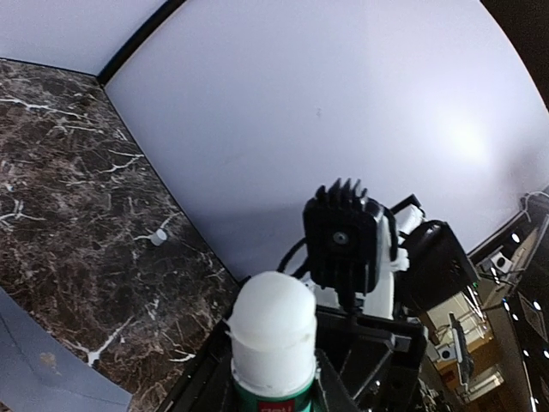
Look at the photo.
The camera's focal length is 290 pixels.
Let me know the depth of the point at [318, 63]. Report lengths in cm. 62.4 centimetres
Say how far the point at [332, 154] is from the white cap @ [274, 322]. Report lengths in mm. 633 millimetres
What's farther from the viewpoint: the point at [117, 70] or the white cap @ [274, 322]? the point at [117, 70]
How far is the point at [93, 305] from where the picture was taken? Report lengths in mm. 343 millimetres
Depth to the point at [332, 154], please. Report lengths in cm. 66.0 centimetres
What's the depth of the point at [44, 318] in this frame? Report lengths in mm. 268 millimetres
